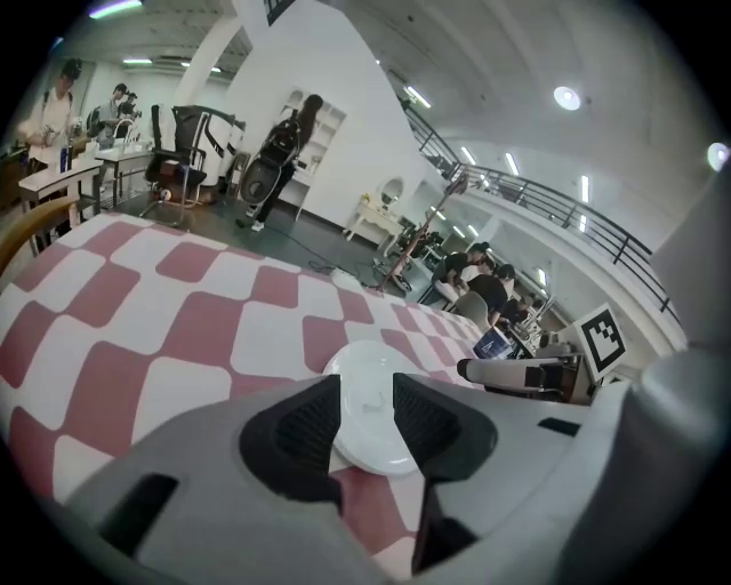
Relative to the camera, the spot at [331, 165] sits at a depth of two hundred sixty centimetres.
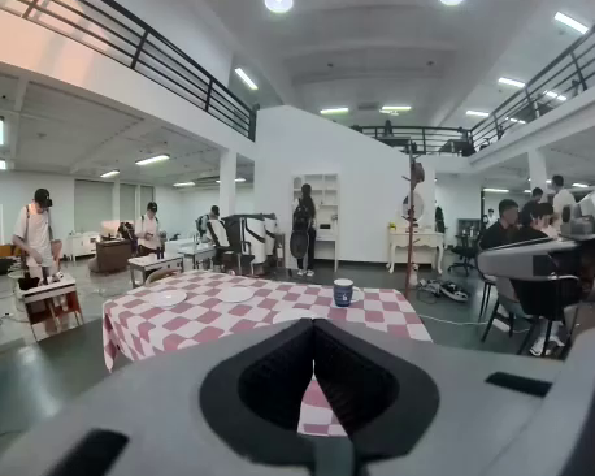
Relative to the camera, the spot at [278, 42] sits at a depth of three hundred ninety-five centimetres.
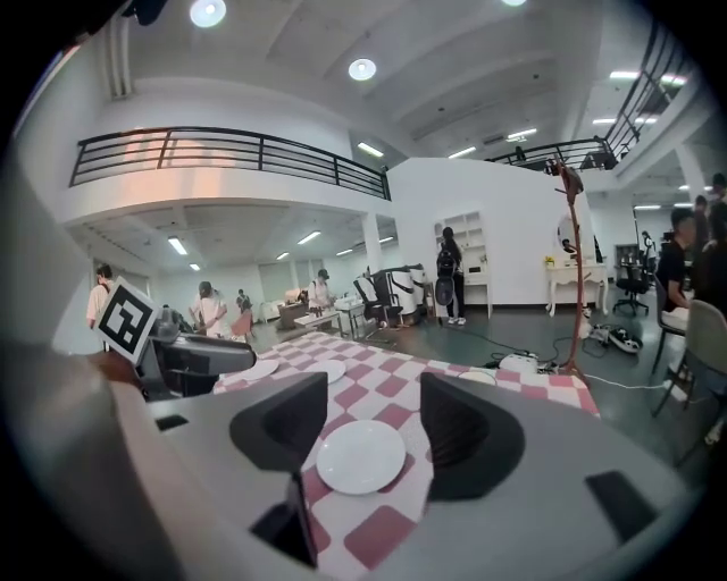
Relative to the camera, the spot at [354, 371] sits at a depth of fifty-three centimetres.
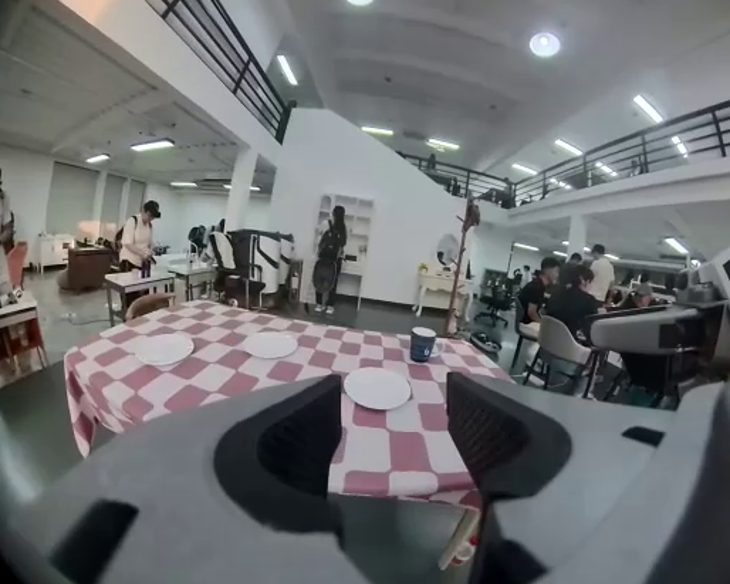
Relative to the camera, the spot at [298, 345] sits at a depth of sixty-four centimetres.
